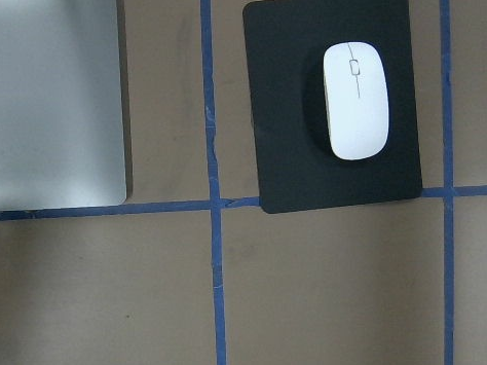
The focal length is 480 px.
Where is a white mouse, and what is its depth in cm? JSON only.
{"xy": [354, 78], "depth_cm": 44.2}
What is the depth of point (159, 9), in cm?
45.4
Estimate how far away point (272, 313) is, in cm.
48.4
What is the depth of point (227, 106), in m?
0.464
